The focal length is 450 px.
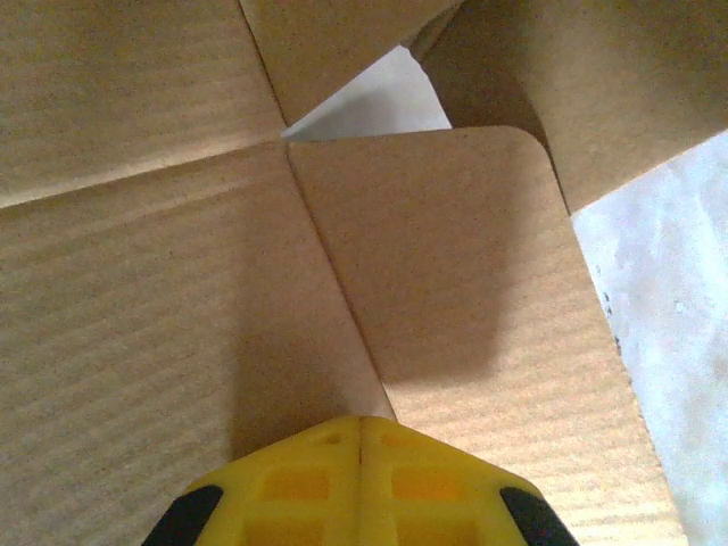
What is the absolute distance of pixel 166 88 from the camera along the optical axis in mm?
81

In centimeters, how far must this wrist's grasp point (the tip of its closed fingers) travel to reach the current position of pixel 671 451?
12.1

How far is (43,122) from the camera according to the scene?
7.6 cm

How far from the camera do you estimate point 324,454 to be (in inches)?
2.92

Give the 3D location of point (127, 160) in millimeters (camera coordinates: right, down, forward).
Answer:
(-41, -21, 79)

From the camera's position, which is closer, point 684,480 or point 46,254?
point 46,254

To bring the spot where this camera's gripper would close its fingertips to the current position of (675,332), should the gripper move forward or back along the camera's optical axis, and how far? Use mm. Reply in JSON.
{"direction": "forward", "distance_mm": 64}

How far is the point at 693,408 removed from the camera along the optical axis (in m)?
0.158

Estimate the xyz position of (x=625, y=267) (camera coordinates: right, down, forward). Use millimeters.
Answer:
(90, -3, 149)

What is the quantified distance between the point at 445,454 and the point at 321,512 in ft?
0.081

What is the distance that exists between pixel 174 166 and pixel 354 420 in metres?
0.058

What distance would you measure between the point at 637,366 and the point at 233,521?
0.140m

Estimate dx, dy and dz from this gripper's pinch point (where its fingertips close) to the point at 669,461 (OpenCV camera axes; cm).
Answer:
(10.4, 2.7, 5.4)

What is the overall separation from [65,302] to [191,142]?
1.39 inches

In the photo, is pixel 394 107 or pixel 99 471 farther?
pixel 394 107

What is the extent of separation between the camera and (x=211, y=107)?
83mm

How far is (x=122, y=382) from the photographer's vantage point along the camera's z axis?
77 millimetres

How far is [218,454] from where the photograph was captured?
0.270 ft

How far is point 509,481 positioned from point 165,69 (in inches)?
3.55

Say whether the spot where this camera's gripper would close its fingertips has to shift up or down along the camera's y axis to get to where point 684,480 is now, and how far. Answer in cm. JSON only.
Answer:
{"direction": "down", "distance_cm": 3.5}

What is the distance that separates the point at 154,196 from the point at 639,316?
5.98 inches

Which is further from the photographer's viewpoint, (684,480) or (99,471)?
(684,480)

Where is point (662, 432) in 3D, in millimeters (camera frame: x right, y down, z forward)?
(102, 52, 148)

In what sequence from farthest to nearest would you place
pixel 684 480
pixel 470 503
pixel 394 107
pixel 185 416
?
pixel 684 480
pixel 394 107
pixel 185 416
pixel 470 503

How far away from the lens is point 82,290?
7.6 centimetres

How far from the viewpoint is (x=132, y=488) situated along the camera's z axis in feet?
0.251

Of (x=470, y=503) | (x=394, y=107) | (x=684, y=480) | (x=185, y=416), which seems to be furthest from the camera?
(x=684, y=480)
